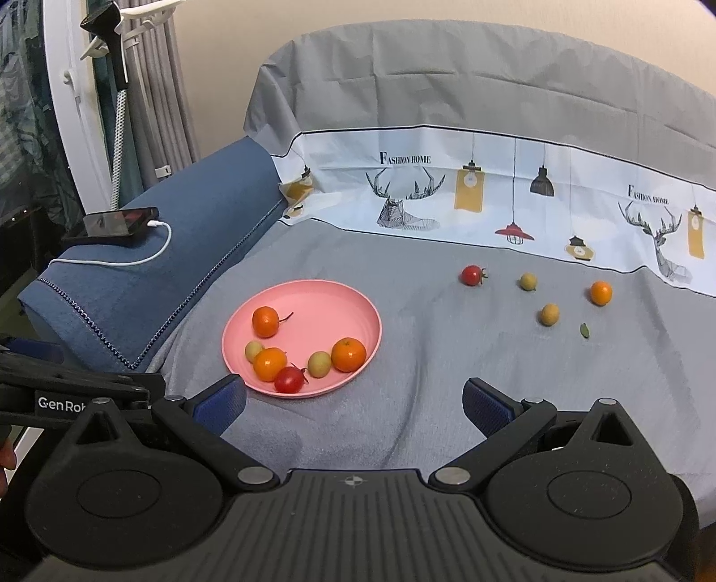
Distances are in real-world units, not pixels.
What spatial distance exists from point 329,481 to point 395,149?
74.0cm

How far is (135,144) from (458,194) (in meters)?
0.886

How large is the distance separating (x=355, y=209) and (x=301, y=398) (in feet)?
1.513

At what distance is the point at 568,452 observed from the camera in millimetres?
58

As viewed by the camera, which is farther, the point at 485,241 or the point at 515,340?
the point at 485,241

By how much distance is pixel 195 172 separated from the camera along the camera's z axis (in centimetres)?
55.2

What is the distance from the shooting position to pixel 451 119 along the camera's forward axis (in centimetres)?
61.9

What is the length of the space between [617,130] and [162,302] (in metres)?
0.957

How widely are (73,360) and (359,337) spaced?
1.170ft

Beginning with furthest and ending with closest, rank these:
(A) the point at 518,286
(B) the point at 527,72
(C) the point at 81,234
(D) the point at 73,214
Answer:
(D) the point at 73,214 > (B) the point at 527,72 > (A) the point at 518,286 > (C) the point at 81,234

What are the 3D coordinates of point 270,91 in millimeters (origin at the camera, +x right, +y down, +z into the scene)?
(-200, -491, 661)

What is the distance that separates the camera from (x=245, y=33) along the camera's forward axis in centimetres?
73.2

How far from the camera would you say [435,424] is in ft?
1.038

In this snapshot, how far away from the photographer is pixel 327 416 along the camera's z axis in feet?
1.114

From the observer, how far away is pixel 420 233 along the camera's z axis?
624 mm

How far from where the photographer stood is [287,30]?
2.317 feet

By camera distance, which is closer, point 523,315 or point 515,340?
point 515,340

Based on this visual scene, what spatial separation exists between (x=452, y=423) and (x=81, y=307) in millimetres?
426

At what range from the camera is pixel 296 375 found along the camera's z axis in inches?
13.86

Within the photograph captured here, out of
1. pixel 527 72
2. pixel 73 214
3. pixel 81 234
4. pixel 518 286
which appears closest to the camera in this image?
pixel 81 234

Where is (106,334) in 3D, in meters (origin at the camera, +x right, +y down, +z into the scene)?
(-0.285, 0.040, 0.306)

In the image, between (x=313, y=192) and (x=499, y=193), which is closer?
(x=499, y=193)

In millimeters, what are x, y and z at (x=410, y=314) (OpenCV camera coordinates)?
(76, 19, 458)
